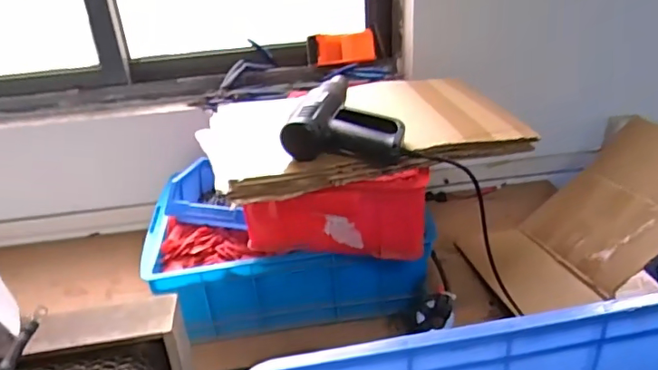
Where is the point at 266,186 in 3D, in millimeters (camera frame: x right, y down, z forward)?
(-88, 2, 701)

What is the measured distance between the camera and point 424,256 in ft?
2.85

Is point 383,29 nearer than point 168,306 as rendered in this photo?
No

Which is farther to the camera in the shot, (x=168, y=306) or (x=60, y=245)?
(x=60, y=245)

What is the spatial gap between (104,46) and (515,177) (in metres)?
1.06

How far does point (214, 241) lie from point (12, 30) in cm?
97.6

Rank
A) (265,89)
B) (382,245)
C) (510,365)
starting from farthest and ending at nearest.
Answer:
(265,89)
(382,245)
(510,365)

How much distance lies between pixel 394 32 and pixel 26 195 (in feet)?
3.09

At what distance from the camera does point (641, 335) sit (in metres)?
0.62

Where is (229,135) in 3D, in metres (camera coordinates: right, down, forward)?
(-0.176, -0.088, 0.889)

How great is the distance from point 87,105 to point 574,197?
1143 mm

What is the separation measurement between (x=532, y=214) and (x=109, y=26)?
109.1 cm

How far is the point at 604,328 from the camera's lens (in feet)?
1.95

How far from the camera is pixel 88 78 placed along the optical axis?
1.19m

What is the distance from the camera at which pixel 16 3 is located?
4.537 ft

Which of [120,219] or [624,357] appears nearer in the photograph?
[624,357]

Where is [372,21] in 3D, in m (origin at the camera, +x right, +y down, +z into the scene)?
(0.103, -0.391, 1.202)

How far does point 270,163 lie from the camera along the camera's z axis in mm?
814

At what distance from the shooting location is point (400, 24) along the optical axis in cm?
116.9

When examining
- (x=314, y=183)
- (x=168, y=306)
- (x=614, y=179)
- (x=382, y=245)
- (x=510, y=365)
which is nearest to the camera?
(x=510, y=365)

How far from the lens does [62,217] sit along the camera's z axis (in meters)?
1.20

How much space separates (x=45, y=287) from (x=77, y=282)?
0.06 metres

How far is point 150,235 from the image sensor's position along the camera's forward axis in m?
0.94
